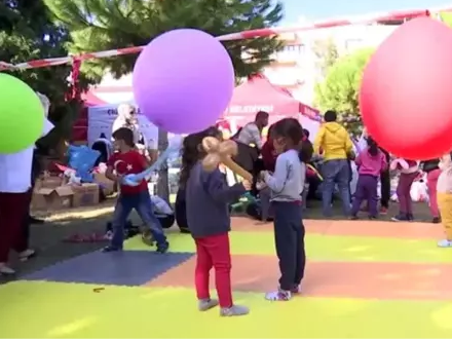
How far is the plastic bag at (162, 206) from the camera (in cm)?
842.2
